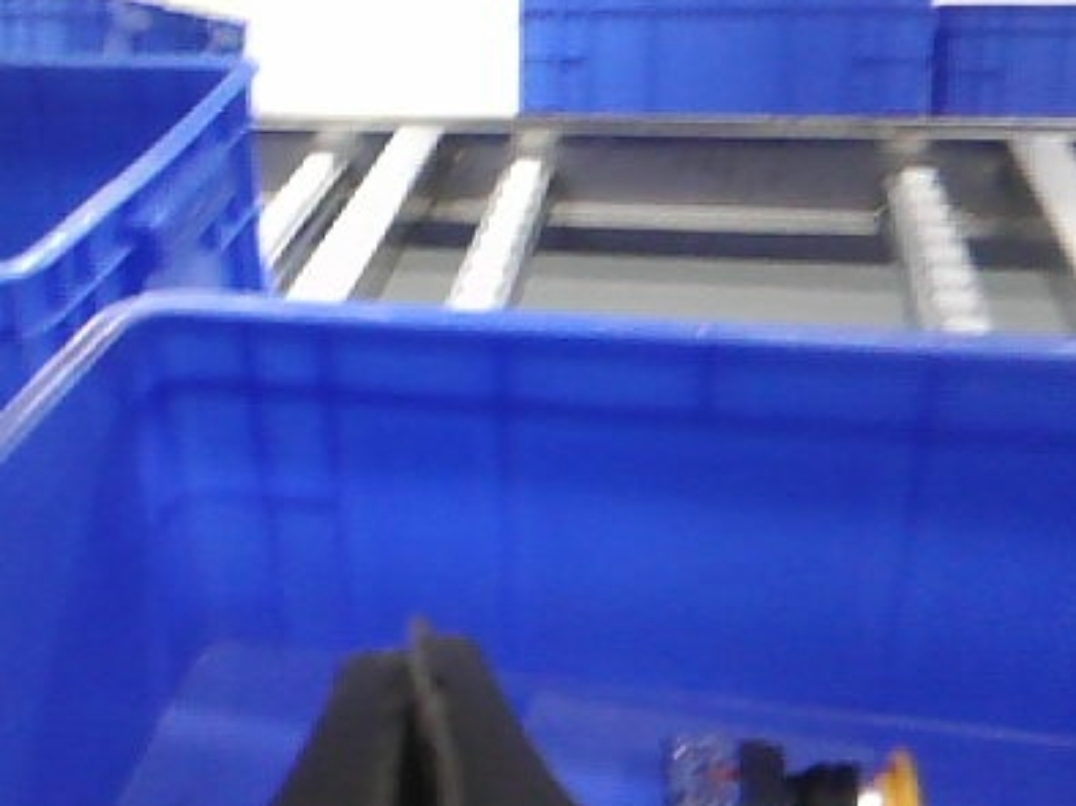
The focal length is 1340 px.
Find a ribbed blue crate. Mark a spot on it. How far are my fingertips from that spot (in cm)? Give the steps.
Where the fingertips would meet: at (419, 747), depth ≈ 11.7 cm
Ribbed blue crate: at (796, 42), depth ≈ 144.9 cm
Ahead = object depth − fingertip depth = 144.9 − 11.7 = 133.2 cm
Right of the fingertips ≈ 43.8 cm
Down from the fingertips ≈ -39.2 cm
Total distance = √(ahead² + right² + down²) = √(133.2² + 43.8² + (-39.2)²) = 145.6 cm
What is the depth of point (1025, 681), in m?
0.49
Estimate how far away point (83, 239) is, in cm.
57.4
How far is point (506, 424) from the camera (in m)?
0.48
